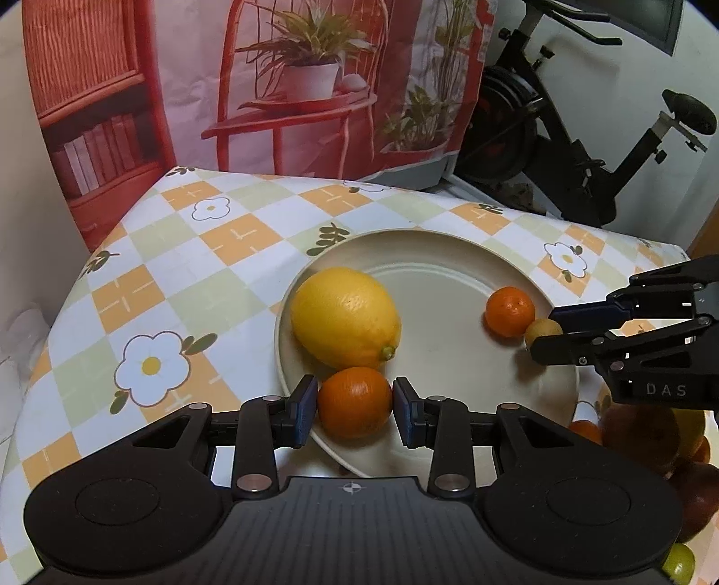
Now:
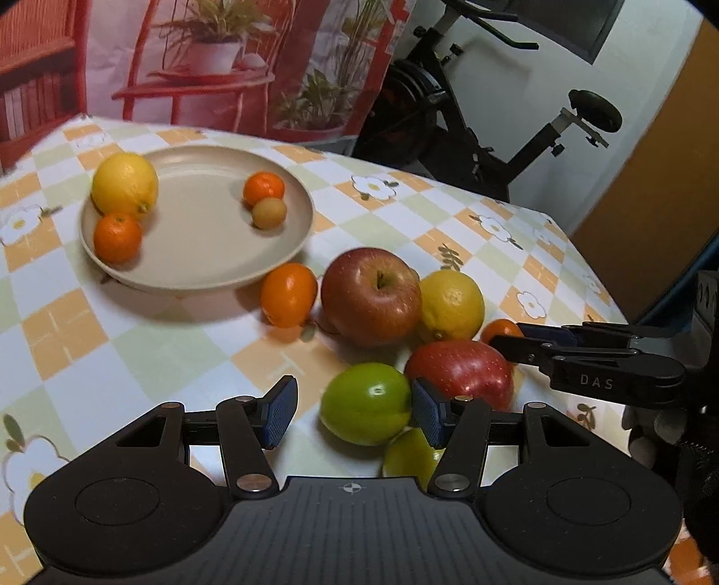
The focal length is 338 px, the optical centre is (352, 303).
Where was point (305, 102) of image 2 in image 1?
[409, 122]
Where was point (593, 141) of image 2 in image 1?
[692, 145]
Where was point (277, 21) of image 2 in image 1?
[372, 36]
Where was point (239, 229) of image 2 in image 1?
[488, 360]
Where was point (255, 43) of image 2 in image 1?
[354, 62]
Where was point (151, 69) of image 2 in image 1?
[243, 100]
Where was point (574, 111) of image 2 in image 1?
[672, 115]
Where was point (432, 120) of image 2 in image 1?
[532, 130]
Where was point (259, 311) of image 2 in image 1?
hidden
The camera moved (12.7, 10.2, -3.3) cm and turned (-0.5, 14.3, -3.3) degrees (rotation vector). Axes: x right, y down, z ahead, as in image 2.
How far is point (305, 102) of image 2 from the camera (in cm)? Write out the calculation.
Same point in image 1: (409, 122)
Lens distortion: too large to triangulate
Depth by eye ≈ 94.2 cm
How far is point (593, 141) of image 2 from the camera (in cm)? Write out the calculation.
Same point in image 1: (692, 145)
Lens distortion: too large to triangulate
Depth by eye ≈ 82.8 cm
